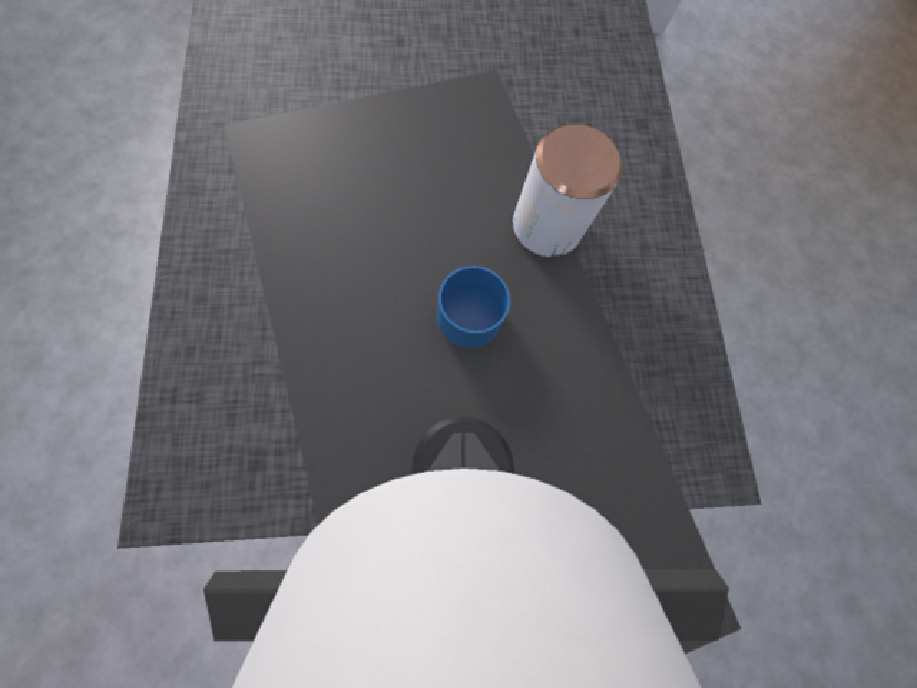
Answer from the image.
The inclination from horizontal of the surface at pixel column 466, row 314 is 0 deg.
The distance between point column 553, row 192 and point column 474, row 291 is 0.122 metres.
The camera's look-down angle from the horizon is 73 deg.
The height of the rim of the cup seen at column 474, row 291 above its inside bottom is 0.043 metres.
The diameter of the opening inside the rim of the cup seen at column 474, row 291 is 0.060 metres.
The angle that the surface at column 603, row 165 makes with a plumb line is 90 deg.
